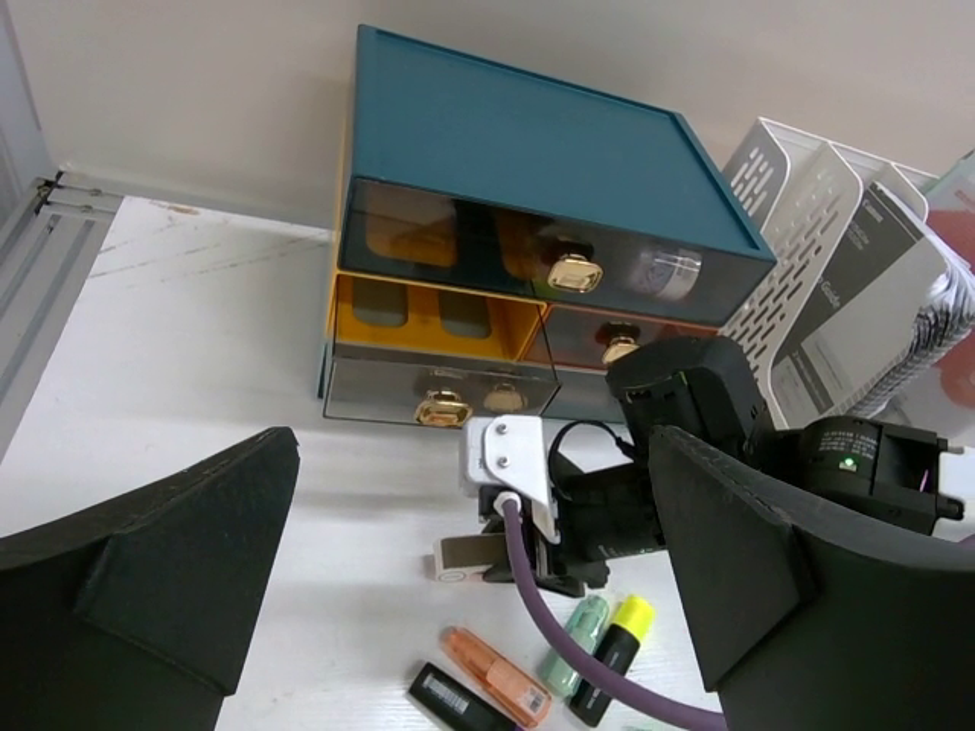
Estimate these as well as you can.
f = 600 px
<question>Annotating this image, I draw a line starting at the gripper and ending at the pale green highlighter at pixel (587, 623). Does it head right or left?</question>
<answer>right</answer>
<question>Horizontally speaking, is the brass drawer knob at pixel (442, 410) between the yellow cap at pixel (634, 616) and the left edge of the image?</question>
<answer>yes</answer>
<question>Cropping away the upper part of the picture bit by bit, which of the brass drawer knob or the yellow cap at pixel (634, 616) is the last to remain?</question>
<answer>the yellow cap</answer>
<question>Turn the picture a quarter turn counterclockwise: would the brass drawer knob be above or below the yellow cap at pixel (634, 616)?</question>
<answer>below</answer>
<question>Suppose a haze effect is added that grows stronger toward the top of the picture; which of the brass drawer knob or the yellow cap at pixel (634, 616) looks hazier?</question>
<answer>the brass drawer knob</answer>
